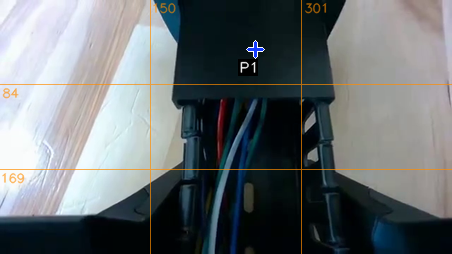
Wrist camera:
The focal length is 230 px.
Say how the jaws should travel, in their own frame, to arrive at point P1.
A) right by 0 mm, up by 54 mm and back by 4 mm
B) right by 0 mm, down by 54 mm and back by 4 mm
A
